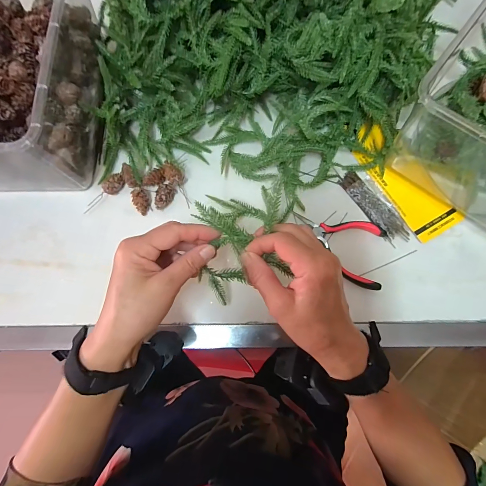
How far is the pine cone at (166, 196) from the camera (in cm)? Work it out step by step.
Edge pixels: (162, 183), (162, 210)
Physical size ≈ 3.8 cm
Apparent size = 210 − 183 = 27 px
Focal length ≈ 290 px
Depth = focal length × physical size / apparent size = 290 × 3.8 / 27 = 40.8 cm
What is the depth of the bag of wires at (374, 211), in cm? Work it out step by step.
Edge pixels: (348, 171), (407, 241)
Physical size ≈ 12.7 cm
Apparent size = √((407 − 348)² + (241 − 171)²) = 92 px
Depth = focal length × physical size / apparent size = 290 × 12.7 / 92 = 40.0 cm
